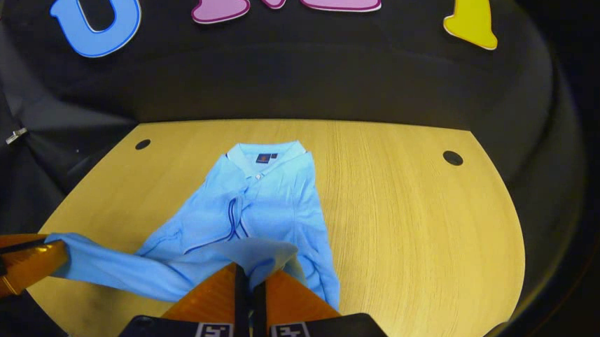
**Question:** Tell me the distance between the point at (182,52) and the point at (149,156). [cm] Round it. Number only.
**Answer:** 33

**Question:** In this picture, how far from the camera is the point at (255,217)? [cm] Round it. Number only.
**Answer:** 35

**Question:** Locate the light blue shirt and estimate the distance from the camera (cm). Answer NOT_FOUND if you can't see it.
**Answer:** (253,208), 37 centimetres

